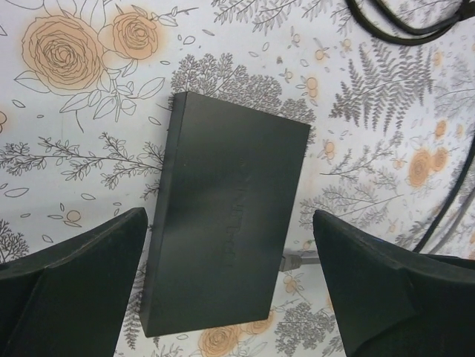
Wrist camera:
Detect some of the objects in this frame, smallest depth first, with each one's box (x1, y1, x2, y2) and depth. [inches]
1. black rectangular box: [140, 92, 310, 337]; 7.6 in
2. black cable: [413, 135, 475, 253]; 15.1 in

